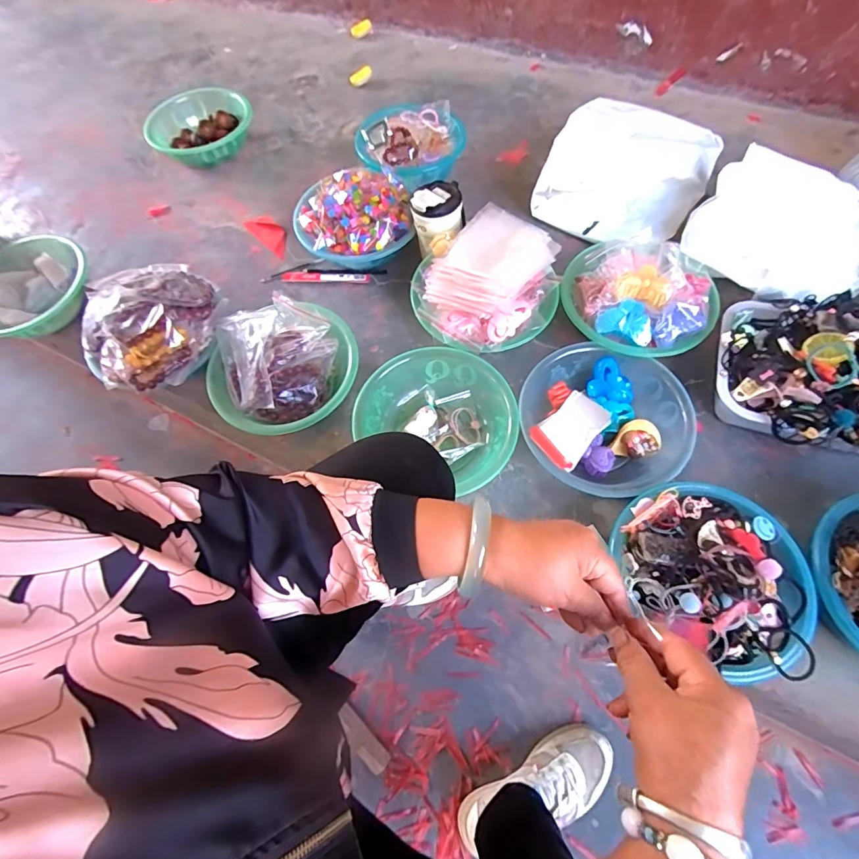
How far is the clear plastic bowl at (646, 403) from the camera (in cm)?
65.0
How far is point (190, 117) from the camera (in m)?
1.00
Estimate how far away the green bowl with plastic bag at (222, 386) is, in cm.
71.4
